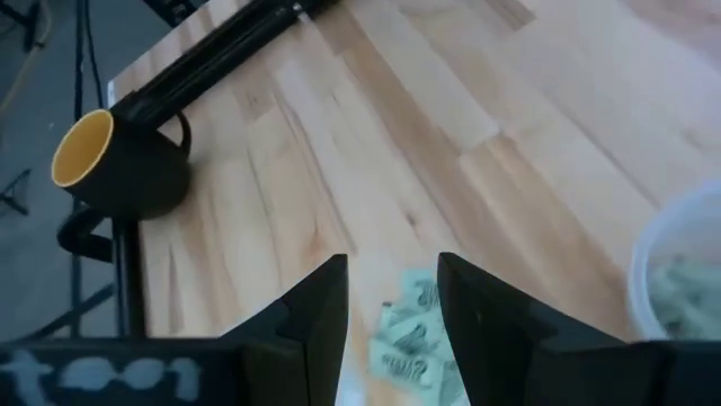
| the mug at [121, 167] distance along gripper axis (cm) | 24.7 |
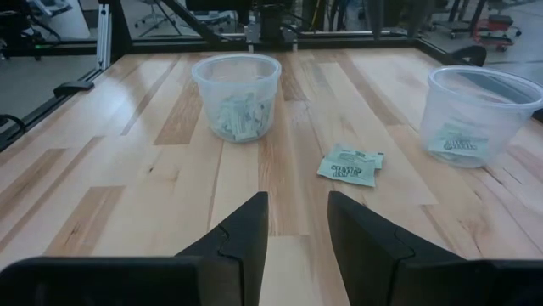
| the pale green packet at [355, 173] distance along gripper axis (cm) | 17.9 |
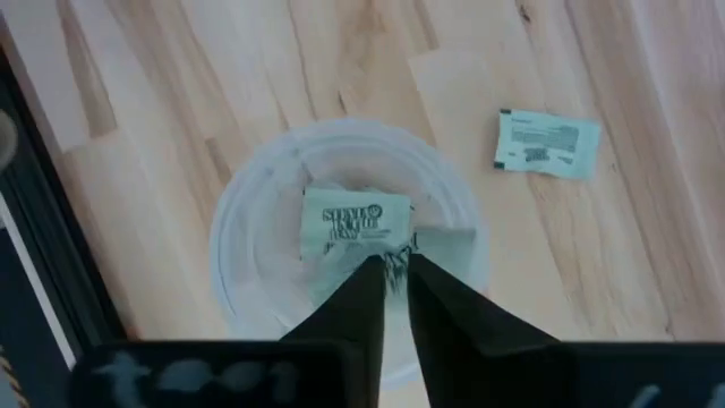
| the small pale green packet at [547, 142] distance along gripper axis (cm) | 12.1 |
